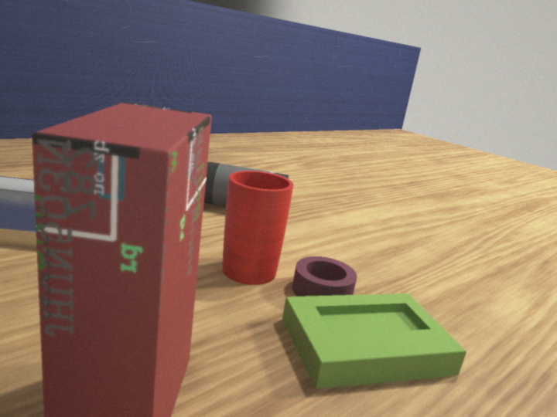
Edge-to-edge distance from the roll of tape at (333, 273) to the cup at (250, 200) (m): 0.015 meters
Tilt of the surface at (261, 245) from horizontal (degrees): 88°
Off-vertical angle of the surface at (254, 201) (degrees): 0°
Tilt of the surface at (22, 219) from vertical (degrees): 90°
